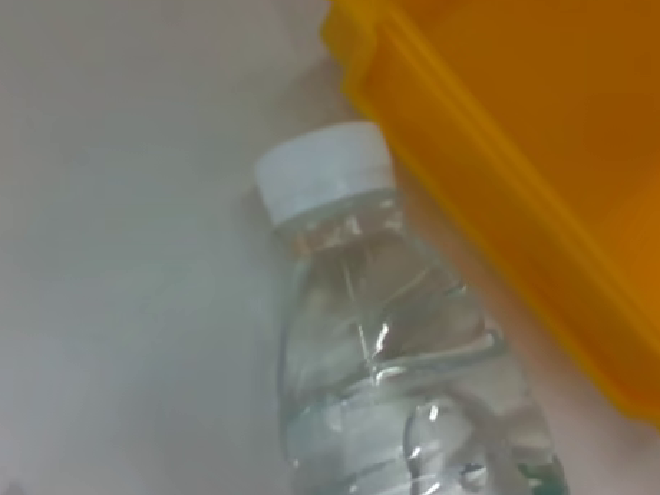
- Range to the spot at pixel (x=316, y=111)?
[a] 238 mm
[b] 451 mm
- a
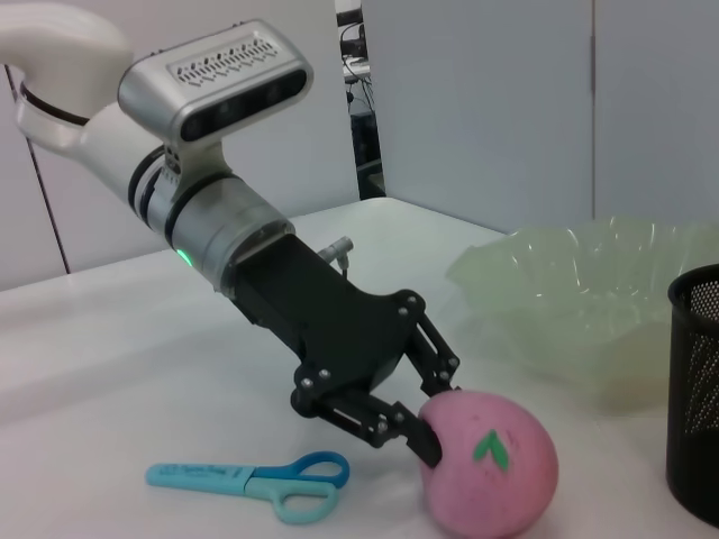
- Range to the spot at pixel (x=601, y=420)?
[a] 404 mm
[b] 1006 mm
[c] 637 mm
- a
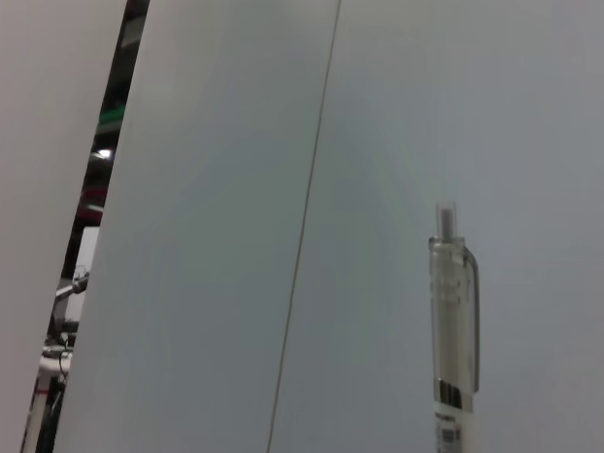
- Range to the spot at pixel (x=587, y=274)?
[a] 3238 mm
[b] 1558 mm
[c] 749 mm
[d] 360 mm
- d
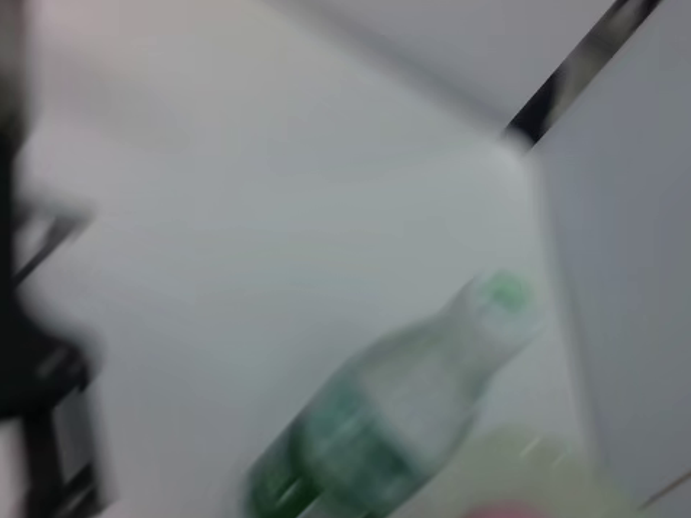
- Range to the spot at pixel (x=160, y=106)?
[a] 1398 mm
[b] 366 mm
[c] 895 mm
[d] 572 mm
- d
